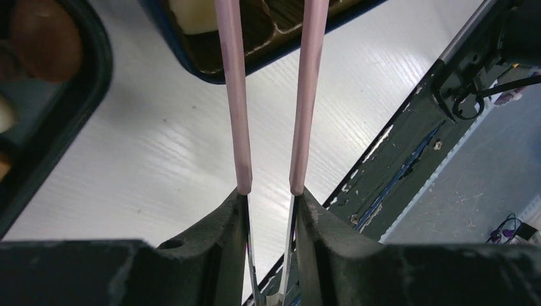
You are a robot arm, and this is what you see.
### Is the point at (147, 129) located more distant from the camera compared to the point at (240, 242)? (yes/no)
yes

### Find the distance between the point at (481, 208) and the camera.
about 440 mm

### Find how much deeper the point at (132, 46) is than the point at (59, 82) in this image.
about 22 mm

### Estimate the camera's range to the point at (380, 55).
about 232 mm

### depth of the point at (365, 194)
about 298 mm

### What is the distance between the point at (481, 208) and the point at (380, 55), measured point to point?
about 363 mm

